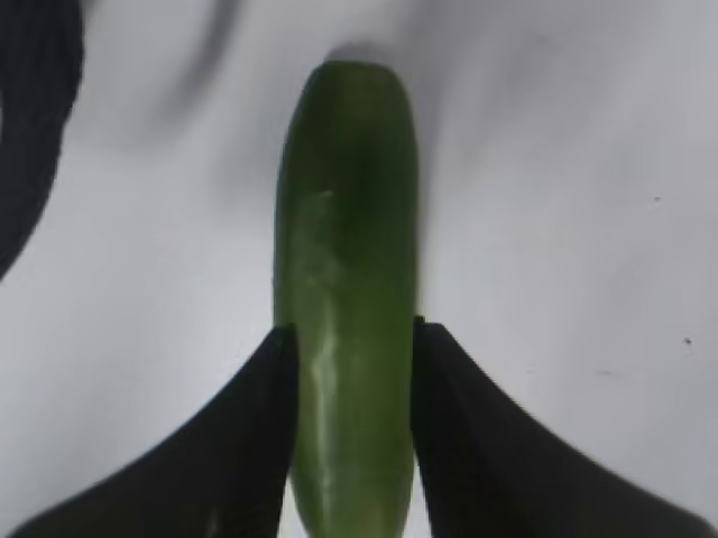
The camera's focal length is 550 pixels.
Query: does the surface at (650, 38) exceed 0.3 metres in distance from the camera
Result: no
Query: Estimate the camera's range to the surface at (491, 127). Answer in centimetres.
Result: Close to 19.7 centimetres.
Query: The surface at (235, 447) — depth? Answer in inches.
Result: Roughly 2.9 inches from the viewpoint.
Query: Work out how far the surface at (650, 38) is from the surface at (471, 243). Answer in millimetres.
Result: About 92 millimetres.
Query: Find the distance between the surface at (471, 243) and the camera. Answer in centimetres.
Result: I'd say 20.7 centimetres.
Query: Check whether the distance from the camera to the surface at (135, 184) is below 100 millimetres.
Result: no
